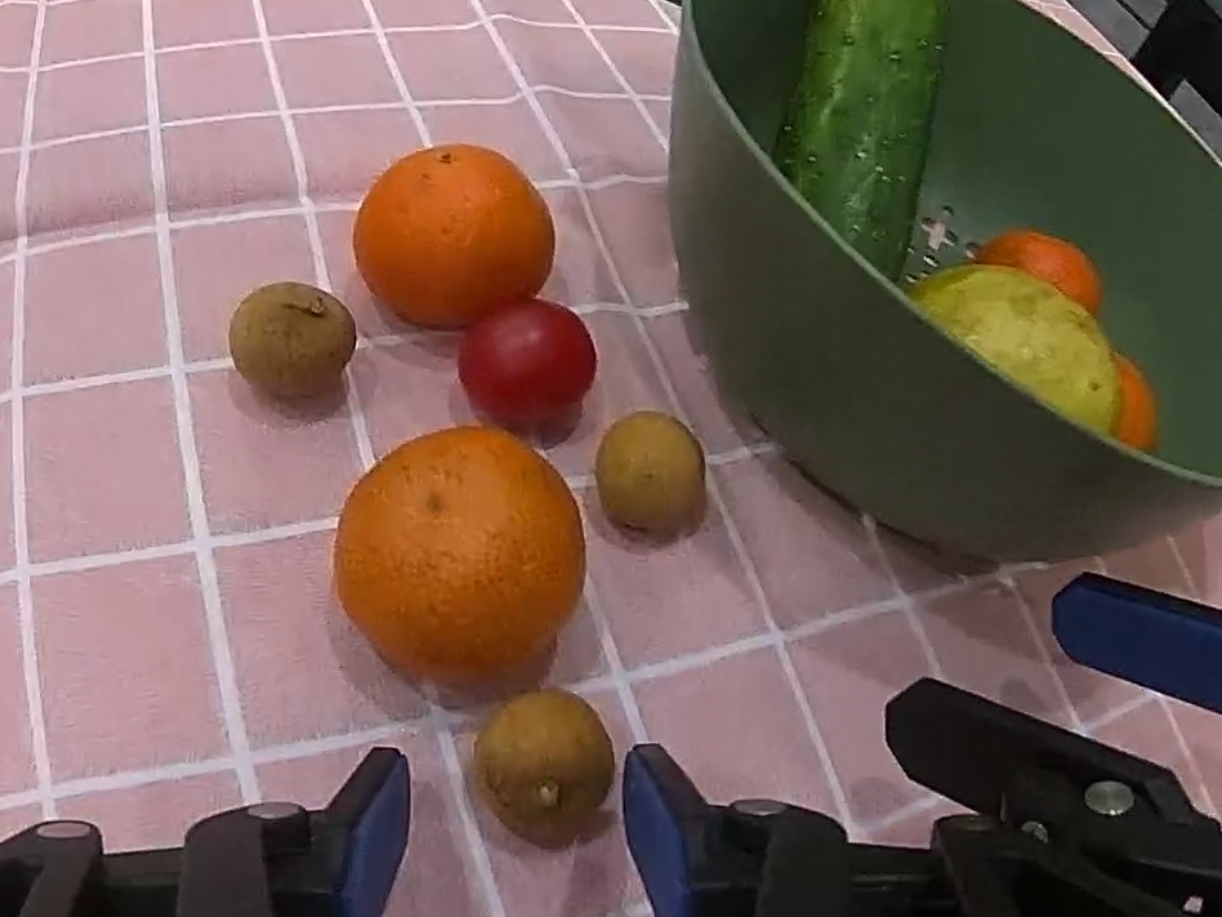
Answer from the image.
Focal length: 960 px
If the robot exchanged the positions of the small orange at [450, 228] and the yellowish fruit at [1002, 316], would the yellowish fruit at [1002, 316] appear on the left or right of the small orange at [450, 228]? Left.
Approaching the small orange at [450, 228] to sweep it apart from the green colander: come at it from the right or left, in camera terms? Right.
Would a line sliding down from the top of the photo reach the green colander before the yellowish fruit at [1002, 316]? Yes.
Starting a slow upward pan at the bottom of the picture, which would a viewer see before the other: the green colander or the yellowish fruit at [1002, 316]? The yellowish fruit.
